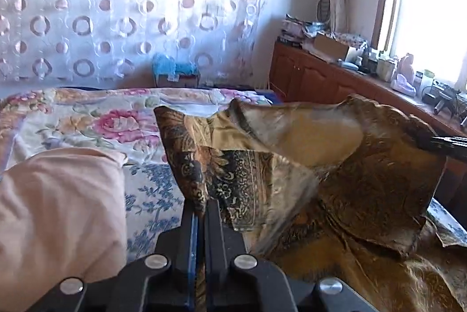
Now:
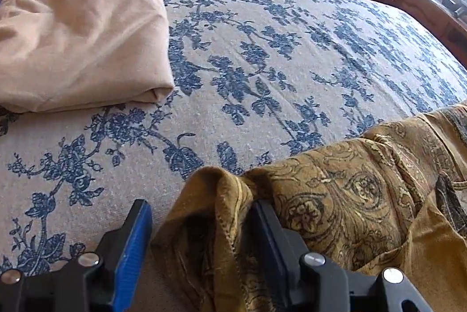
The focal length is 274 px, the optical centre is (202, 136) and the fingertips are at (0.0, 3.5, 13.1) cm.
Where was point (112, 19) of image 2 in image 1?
[79, 246]
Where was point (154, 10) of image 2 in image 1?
[114, 235]
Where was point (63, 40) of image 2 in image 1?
[42, 264]
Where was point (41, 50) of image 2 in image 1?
[25, 272]
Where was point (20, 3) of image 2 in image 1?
[4, 201]
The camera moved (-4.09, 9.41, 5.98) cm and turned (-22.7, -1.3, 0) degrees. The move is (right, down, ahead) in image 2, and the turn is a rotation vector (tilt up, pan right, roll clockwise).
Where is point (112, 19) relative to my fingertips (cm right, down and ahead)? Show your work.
Same point in image 1: (79, 246)
Lens distortion: too large to triangulate
Depth: about 18.0 cm
Right of the camera: about -6.6 cm
Down from the camera: about -8.6 cm
From the fingertips = (right, down, depth) - fingertips = (-6.6, -8.6, 18.0) - (0.0, 3.5, 13.1) = (-6.6, -12.1, 4.9) cm
Is that point where the fingertips would close? no
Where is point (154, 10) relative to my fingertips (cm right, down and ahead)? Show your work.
Same point in image 1: (114, 235)
Lens distortion: too large to triangulate
Depth: about 19.8 cm
Right of the camera: about -3.9 cm
Down from the camera: about -9.9 cm
From the fingertips = (right, down, depth) - fingertips = (-3.9, -9.9, 19.8) - (0.0, 3.5, 13.1) = (-3.9, -13.4, 6.7) cm
Is that point where the fingertips would close? no
